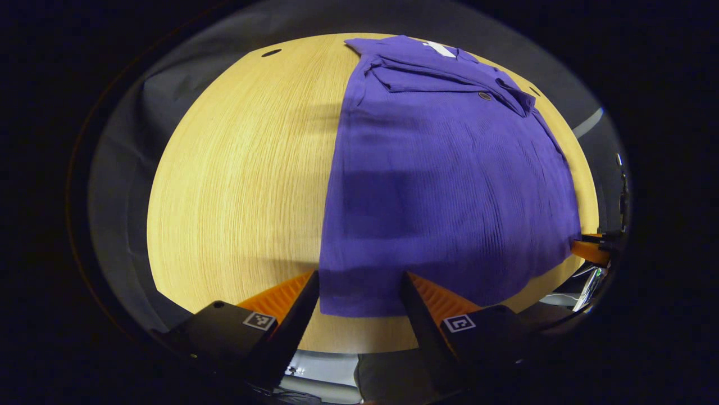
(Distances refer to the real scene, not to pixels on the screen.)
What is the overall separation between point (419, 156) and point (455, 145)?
50mm

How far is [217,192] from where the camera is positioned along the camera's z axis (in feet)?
0.531

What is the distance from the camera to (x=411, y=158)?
16.1 centimetres

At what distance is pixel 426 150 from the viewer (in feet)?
0.534

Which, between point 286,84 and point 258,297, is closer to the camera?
point 258,297

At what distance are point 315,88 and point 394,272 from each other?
27.7 centimetres

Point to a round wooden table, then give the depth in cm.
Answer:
(241, 169), 16.8 cm

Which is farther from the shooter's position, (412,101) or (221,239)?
(412,101)

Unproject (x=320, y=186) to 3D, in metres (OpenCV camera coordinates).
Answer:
(-0.035, -0.021, 0.159)

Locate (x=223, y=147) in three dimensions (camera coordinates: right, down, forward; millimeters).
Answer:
(-182, -92, 178)

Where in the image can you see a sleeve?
[427,76]

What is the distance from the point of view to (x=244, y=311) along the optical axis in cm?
6.6

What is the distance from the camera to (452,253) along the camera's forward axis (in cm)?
14.0

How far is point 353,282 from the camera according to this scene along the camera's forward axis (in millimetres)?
137

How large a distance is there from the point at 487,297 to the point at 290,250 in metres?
0.201

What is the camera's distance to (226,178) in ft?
0.544

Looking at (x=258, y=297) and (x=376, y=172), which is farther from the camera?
(x=376, y=172)

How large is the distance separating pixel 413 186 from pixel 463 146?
8.7cm

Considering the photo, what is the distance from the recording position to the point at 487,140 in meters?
0.165

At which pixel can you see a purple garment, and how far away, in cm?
(444, 185), 15.4 cm
